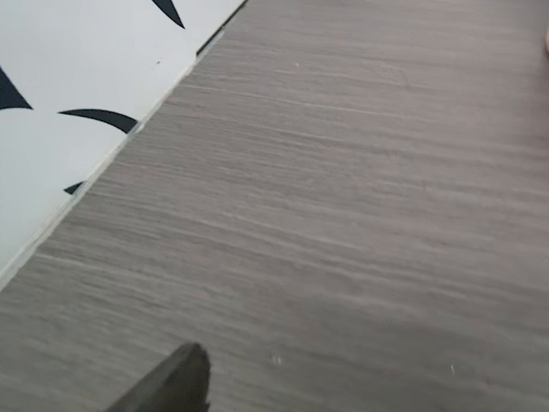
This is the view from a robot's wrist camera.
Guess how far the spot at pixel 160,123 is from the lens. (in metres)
0.279 metres.

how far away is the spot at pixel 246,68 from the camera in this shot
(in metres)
0.295 metres.

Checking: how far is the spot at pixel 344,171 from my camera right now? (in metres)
0.218 metres.

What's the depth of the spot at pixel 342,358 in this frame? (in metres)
0.166 metres.

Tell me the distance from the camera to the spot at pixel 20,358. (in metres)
0.210 metres.

